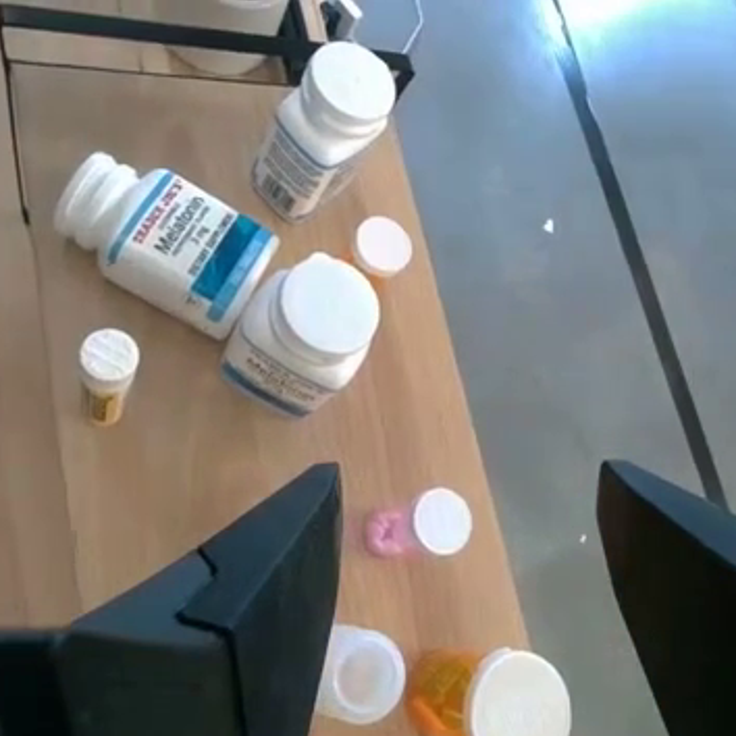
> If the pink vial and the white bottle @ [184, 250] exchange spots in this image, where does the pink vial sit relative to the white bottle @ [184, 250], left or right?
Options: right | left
left
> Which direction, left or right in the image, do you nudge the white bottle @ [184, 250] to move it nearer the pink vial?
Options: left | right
right
